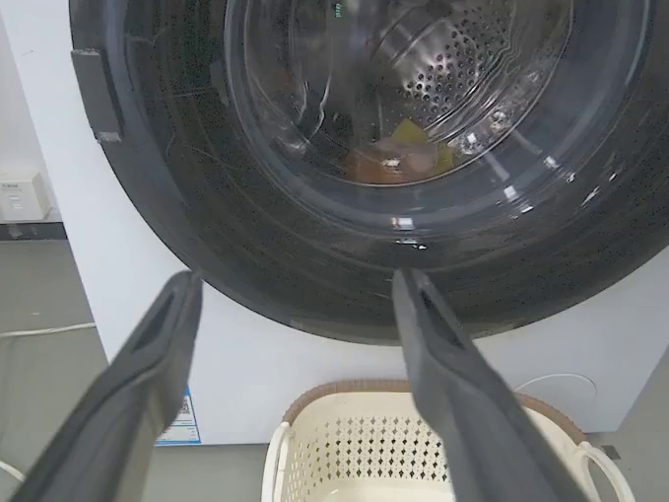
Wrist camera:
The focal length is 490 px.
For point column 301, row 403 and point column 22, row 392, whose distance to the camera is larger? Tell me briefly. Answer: I'd go with point column 22, row 392.
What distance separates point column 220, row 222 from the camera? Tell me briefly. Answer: Roughly 37.7 centimeters from the viewpoint.
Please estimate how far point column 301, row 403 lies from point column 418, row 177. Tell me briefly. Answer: Approximately 25.3 centimeters.
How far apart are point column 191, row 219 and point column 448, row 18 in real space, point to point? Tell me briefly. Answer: The distance is about 25.3 centimeters.
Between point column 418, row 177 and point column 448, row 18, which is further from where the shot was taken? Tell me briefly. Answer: Looks like point column 418, row 177.
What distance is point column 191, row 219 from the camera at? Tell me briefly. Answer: Estimated at 37.2 centimeters.
